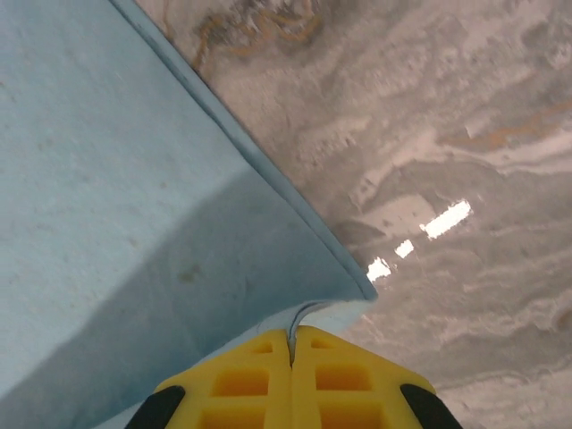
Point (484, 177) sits 153 mm from the camera.
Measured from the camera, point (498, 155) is 150 mm away.
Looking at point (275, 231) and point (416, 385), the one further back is point (275, 231).
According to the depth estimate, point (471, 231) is 161 mm from the camera.
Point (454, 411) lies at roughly 193 mm from the camera.
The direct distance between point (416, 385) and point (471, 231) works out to 118 mm.
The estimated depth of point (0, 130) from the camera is 159 mm.
